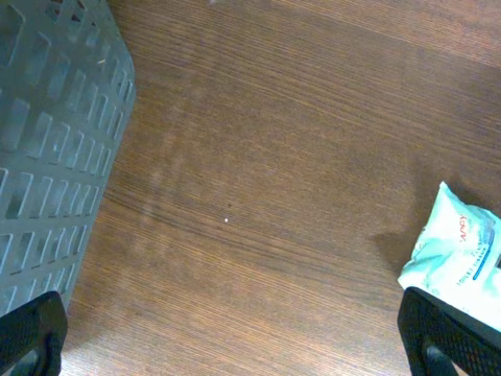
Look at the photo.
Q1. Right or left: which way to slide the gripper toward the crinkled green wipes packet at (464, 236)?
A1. right

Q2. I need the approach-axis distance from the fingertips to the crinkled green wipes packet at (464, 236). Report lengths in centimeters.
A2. 18.4

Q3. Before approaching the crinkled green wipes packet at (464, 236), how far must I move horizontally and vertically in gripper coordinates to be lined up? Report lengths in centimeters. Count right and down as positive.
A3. [20.8, 10.0]

